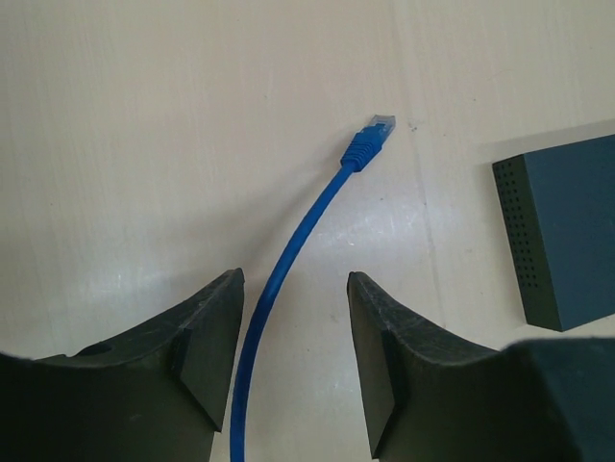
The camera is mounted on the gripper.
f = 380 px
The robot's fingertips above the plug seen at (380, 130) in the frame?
no
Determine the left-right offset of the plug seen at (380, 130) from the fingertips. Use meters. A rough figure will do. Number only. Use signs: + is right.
0.04
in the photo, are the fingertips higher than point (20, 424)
yes
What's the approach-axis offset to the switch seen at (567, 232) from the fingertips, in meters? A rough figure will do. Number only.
0.05
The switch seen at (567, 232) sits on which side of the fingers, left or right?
right
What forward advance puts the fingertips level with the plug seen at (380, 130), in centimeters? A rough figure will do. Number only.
8
